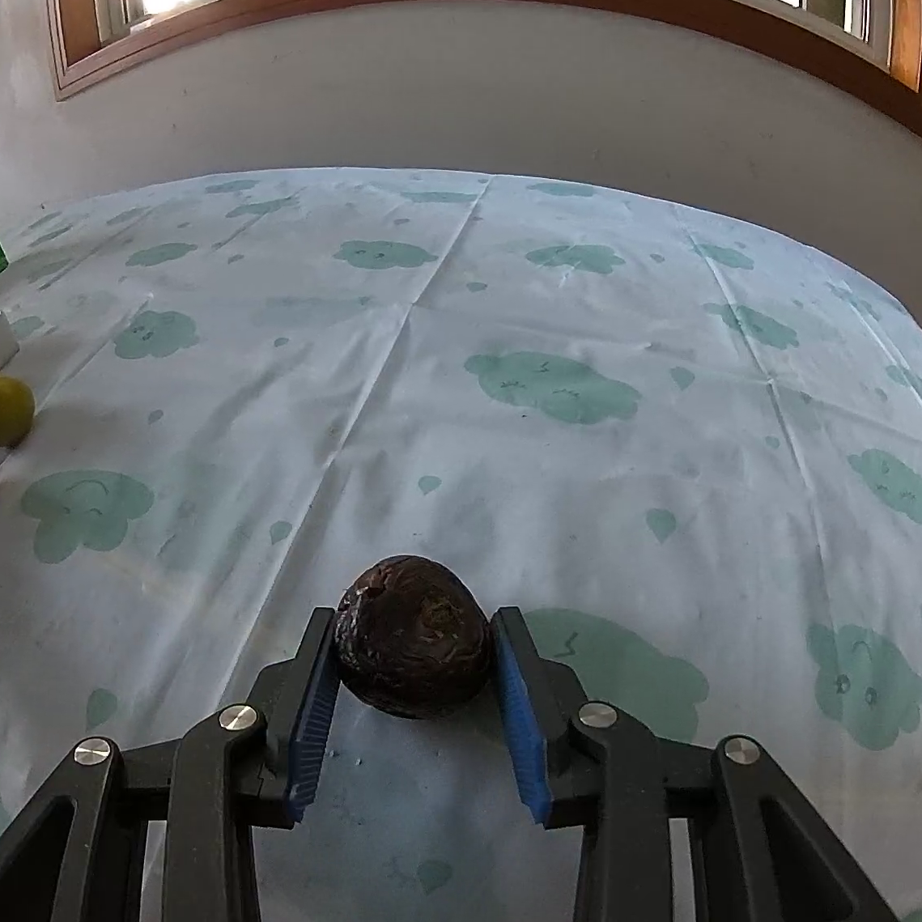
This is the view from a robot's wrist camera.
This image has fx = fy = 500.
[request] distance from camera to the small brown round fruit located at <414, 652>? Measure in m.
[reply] 0.102 m
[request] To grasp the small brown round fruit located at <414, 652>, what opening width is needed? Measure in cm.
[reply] 3.4 cm
